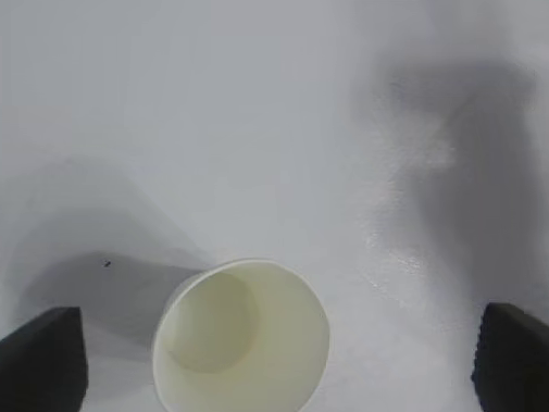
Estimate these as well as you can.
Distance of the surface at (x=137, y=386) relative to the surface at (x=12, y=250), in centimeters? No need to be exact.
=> 9 centimeters
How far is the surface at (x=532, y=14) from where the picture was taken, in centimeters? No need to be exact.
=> 36 centimeters
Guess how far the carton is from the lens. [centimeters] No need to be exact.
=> I can't see the carton here.
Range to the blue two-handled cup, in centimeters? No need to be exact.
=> This photo doesn't show any blue two-handled cup.
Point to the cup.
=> (x=241, y=347)
